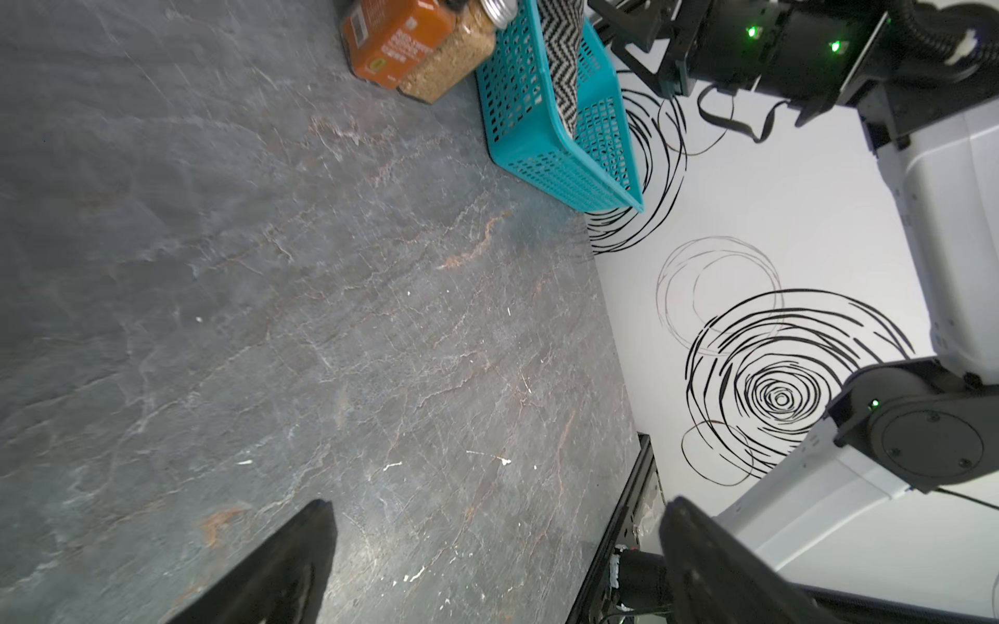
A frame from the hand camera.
Q1. Before grasping the teal basket at <580, 167>, should you move the gripper right? Reply YES or NO.
A1. YES

Q2. How far ahead of the fingertips, along the approach axis, is the teal basket at <580, 167>?
A2. 39.4 centimeters

